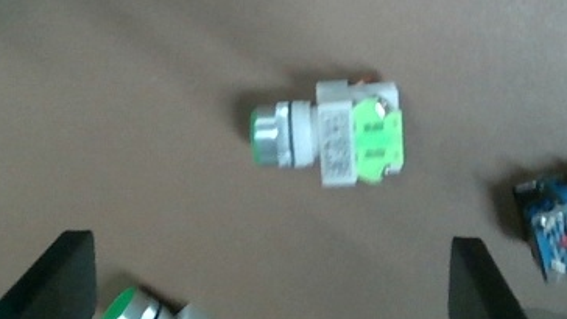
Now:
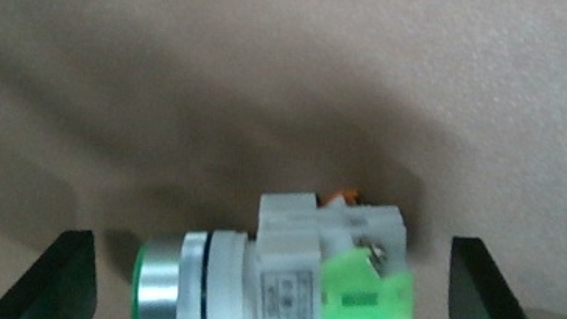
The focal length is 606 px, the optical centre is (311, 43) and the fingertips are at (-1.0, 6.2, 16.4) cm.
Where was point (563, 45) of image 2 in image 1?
out of view
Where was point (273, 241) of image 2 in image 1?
[326, 100]
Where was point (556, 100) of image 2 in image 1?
[483, 20]
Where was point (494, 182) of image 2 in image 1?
[450, 70]
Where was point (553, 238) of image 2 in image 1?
[488, 103]
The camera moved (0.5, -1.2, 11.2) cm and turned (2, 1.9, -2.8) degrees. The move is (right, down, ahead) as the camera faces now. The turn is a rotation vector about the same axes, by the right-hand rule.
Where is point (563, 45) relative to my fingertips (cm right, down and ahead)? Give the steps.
In image 1: out of view, so can't triangulate
Estimated depth ≈ 14.7 cm
Right of the camera = (x - centre x) × depth / focal length = (563 - 311) × 14.7 / 606 = 6.1 cm
Down from the camera = (y - centre y) × depth / focal length = (45 - 43) × 14.7 / 606 = 0.0 cm
Offset = (right, down, depth) - fingertips = (6.1, 0.0, 14.7) - (-1.0, 6.2, 16.4) = (7.1, -6.2, -1.7) cm
Between the fingers? no
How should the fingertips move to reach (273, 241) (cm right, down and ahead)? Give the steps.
In image 1: (326, 100)
Lens distortion: small
With the camera's turn undone = (326, 100) rotated by (-2, -1.9, 2.8) degrees = (303, 122)
Shift in y = 122 - 241 = -119 px
Pixels from centre = 122 - 43 = 79 px
Depth = (focal length × move down - pixels from centre × move ahead) / shift = (606 × (-1.2) - 79 × 11.2) / (-119) = (-727.2 - 884.8) / (-119) = -1612 / (-119) = 13.5 cm
Right of the camera = (x - centre x) × depth / focal length = (273 - 311) × 13.5 / 606 = -0.8 cm
Down from the camera = (y - centre y) × depth / focal length = (241 - 43) × 13.5 / 606 = 4.4 cm
Offset = (right, down, depth) - fingertips = (-0.8, 4.4, 13.5) - (-1.0, 6.2, 16.4) = (0.2, -1.8, -2.9) cm
Between the fingers? no
